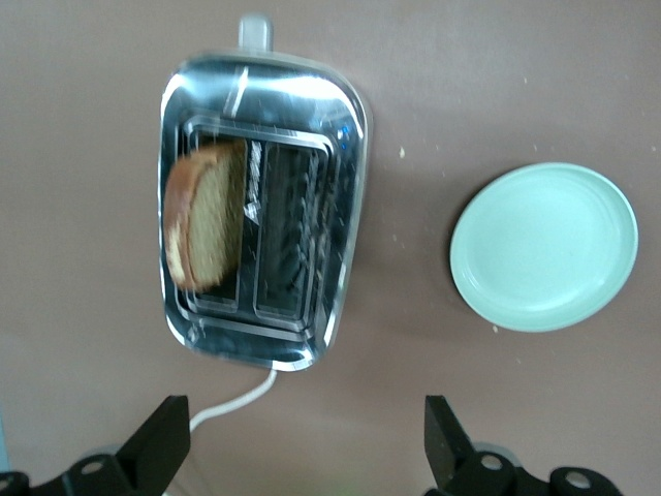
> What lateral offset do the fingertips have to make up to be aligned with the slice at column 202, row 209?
Left: 8.2 cm.
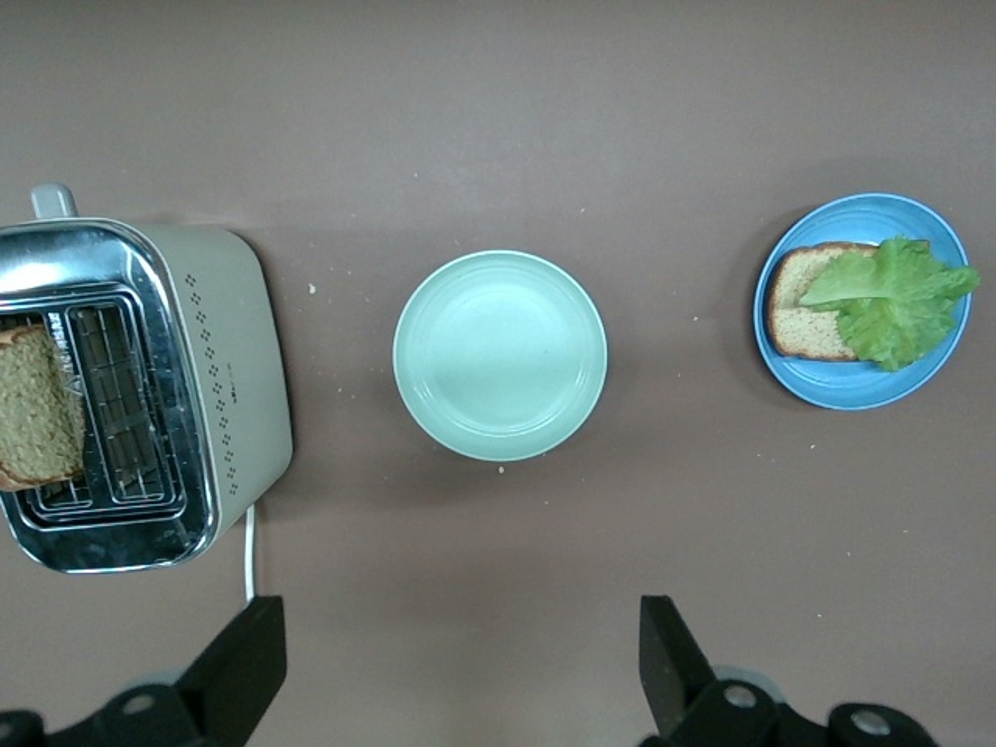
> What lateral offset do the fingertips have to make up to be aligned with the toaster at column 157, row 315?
Left: 22.0 cm.
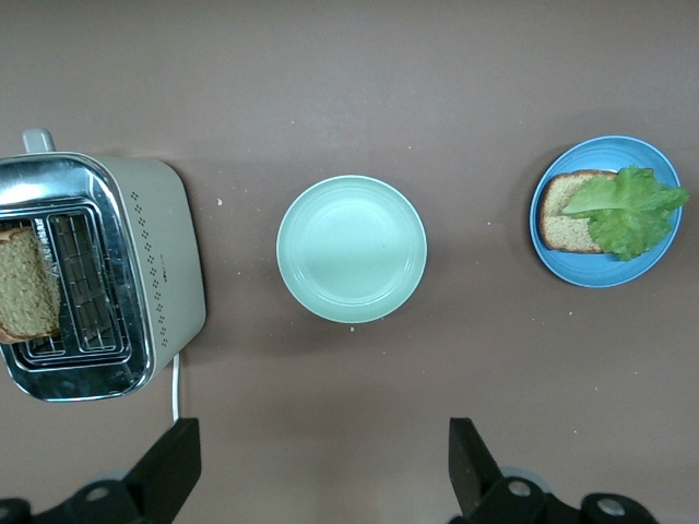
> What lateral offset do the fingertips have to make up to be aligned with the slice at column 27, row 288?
Left: 30.5 cm.
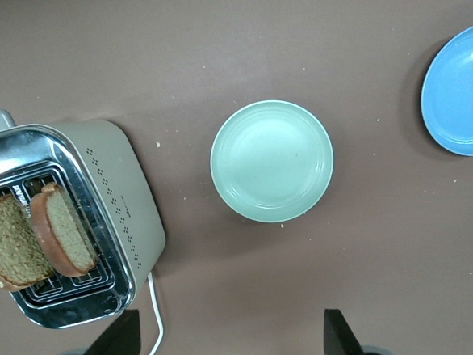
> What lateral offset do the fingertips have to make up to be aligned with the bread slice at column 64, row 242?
Left: 19.2 cm.
